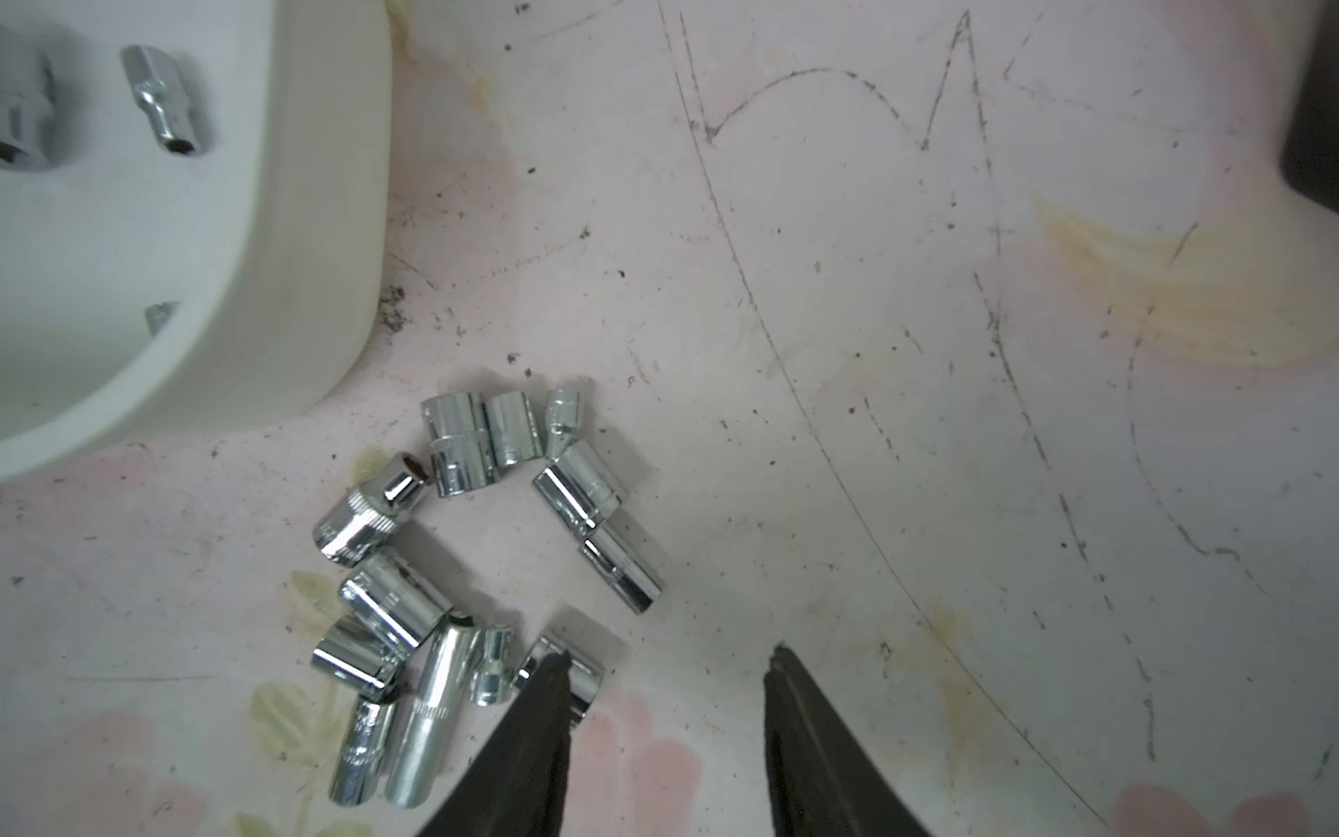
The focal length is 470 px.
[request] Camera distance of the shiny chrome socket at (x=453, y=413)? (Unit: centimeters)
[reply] 12.8cm
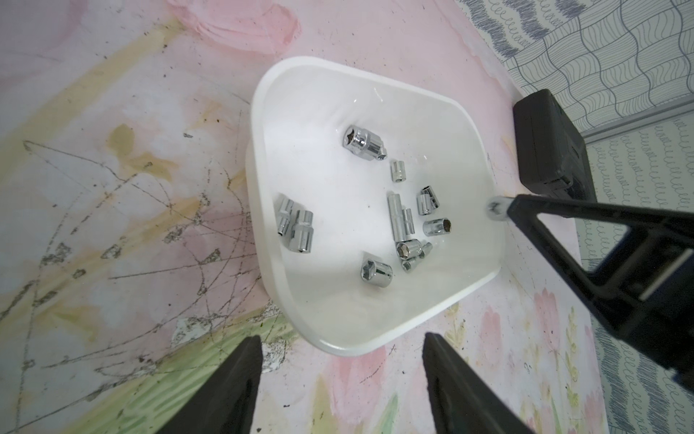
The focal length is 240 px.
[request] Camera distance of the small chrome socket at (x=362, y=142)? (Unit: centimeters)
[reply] 22.6cm
